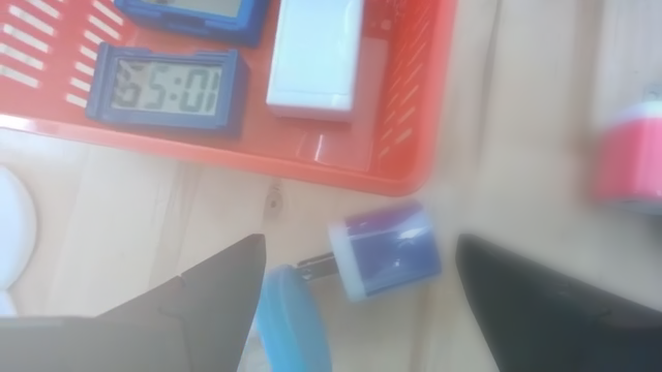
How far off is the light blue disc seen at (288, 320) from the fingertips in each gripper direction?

Left 24 millimeters, then down 19 millimeters, then back 12 millimeters

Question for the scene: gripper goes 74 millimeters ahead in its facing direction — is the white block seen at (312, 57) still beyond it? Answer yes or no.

No

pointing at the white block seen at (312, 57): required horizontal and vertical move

Left 19 millimeters, then up 59 millimeters

